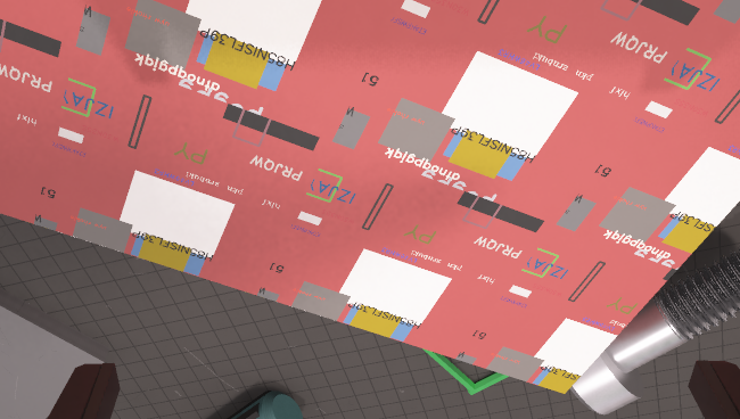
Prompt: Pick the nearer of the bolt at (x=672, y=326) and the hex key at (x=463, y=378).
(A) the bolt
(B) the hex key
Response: A

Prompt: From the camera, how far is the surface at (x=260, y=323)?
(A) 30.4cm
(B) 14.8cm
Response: A

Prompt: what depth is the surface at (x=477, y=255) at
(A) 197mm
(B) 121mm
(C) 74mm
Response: A

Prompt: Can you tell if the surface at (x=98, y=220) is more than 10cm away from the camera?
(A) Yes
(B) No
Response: A

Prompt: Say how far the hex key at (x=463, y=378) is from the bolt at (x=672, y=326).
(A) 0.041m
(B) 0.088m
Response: B

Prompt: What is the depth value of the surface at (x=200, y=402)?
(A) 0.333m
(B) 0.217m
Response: A

